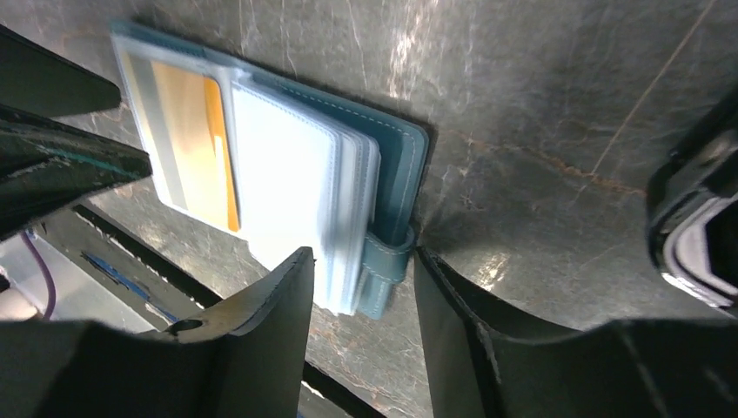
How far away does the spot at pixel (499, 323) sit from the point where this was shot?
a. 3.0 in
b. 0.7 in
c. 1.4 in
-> a. 3.0 in
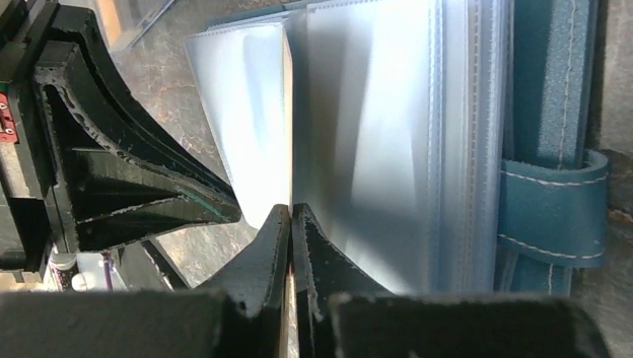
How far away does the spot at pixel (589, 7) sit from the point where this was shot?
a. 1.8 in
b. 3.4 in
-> b. 3.4 in
